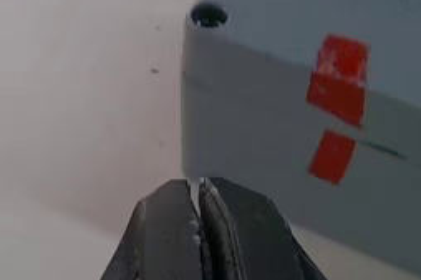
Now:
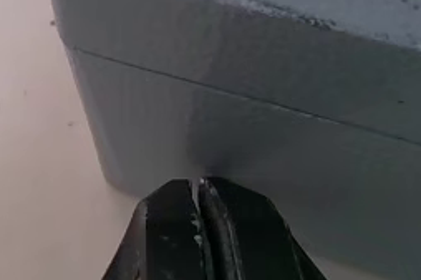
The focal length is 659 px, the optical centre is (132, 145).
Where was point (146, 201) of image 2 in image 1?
on the gripper
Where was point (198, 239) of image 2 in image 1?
on the gripper
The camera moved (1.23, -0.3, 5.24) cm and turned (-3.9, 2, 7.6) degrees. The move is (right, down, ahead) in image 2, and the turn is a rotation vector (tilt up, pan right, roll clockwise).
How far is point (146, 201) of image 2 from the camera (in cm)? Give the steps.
In image 1: it moves with the camera, so can't triangulate
Depth by eye ≈ 8.6 cm
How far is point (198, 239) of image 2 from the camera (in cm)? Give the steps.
In image 1: it moves with the camera, so can't triangulate
Depth by eye ≈ 7.8 cm
